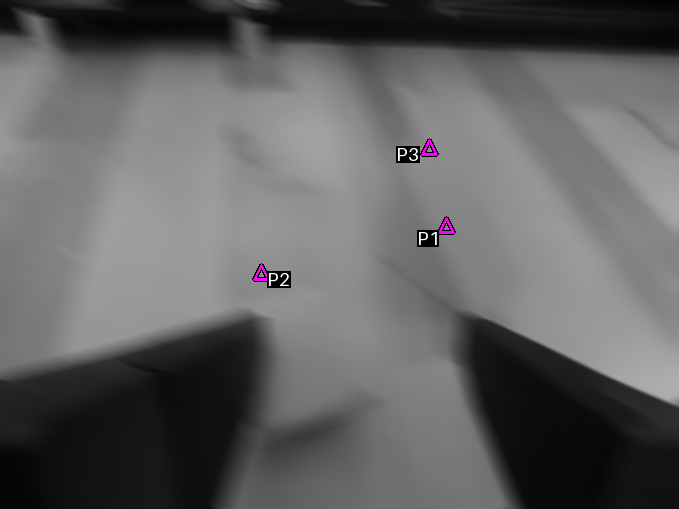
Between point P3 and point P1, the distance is 1.0 in.
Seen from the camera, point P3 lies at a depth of 5.6 in.
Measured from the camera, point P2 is 5.7 in away.
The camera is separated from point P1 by 5.6 in.
